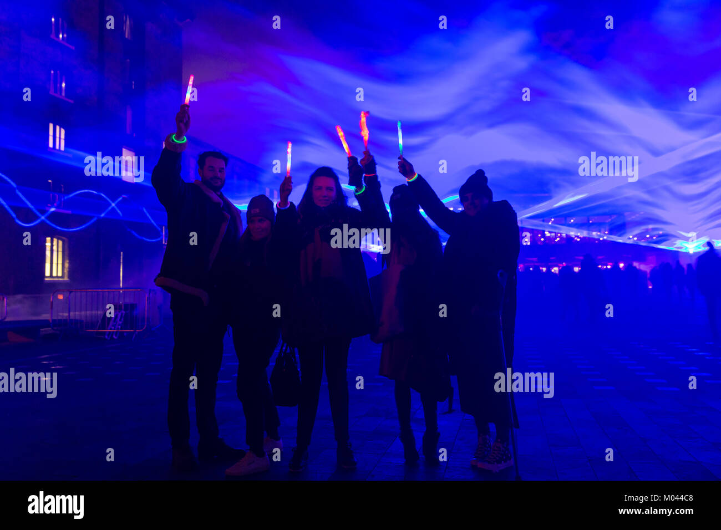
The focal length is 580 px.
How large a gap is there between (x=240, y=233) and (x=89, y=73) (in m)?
26.7

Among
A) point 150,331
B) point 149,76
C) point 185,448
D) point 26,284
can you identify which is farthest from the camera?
point 149,76

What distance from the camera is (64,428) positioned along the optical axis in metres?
5.11

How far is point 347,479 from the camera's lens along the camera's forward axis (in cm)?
354

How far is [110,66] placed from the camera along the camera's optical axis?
28859 millimetres

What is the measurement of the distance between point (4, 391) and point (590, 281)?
14.2 metres

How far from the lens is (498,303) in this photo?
4012mm

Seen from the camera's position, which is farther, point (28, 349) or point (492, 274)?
point (28, 349)

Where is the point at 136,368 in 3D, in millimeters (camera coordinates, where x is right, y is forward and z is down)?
(-3559, 9195, 1641)

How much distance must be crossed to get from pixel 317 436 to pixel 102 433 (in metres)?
1.84

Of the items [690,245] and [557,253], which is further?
[557,253]

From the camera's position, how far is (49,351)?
1174cm

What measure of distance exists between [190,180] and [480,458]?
37425mm

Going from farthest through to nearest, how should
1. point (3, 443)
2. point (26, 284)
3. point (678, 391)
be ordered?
1. point (26, 284)
2. point (678, 391)
3. point (3, 443)

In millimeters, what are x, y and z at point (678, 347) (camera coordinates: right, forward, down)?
(6207, 11312, 1607)

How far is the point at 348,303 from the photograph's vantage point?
377cm

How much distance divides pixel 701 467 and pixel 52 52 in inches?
1046

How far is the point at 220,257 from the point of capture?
4027 mm

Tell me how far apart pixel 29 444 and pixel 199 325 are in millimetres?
1940

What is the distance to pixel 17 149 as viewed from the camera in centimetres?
2122

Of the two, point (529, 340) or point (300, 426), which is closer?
point (300, 426)

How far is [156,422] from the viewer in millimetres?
5332
